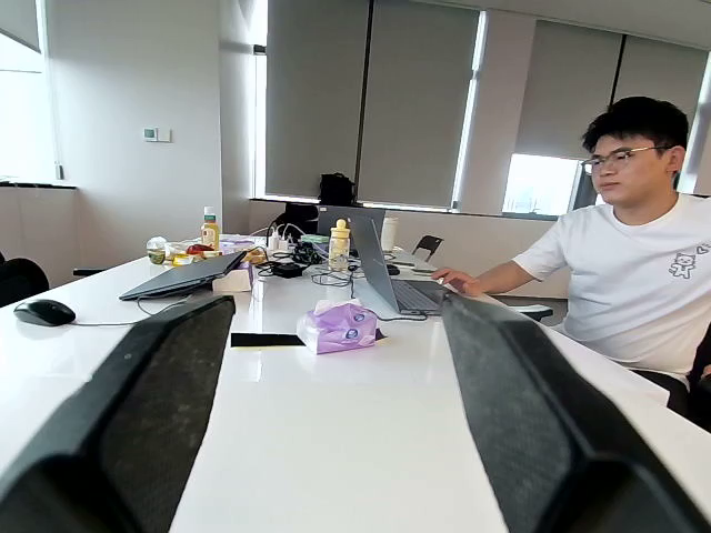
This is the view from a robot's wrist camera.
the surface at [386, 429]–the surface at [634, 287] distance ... 88.1 cm
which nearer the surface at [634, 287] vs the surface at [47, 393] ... the surface at [47, 393]
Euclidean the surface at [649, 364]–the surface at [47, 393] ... 126.7 cm
